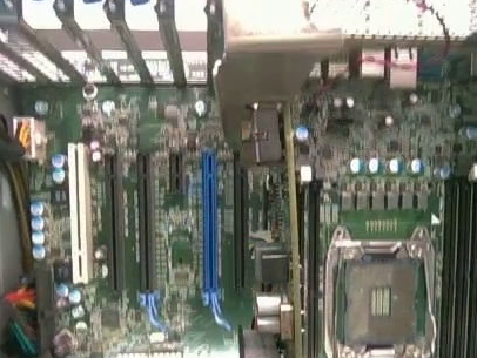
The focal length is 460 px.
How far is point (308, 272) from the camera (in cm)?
31.0
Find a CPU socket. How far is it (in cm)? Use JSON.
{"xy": [380, 323], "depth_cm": 31.7}
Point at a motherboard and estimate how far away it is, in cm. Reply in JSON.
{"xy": [161, 231], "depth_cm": 30.3}
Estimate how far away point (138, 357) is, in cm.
30.5
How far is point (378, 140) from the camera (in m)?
0.308
